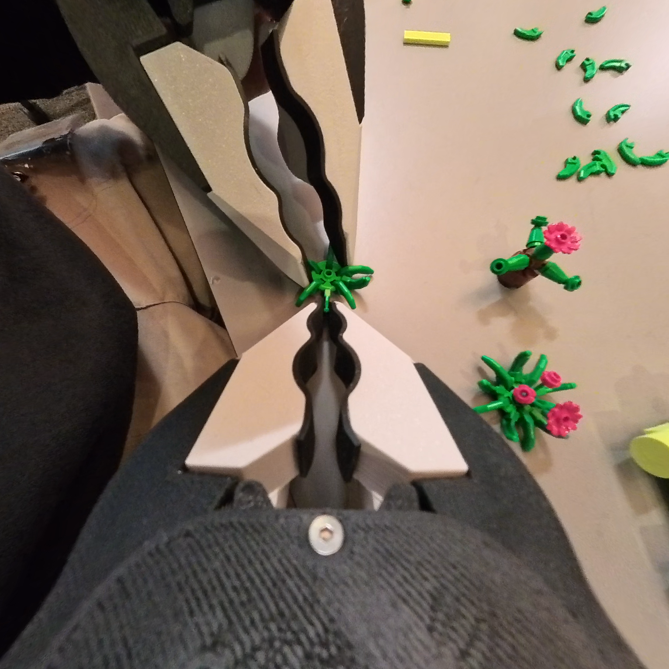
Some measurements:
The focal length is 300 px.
closer: the surface at <383, 263> or the surface at <45, 200>: surface at <383, 263>
which nearer the surface at <626, 569> or the surface at <399, 145>: surface at <626, 569>
the surface at <45, 200> → the surface at <293, 174> length (cm): 19.4
camera-to-surface at <552, 6> distance (cm): 22.0
the surface at <258, 461> observed depth (cm): 6.5
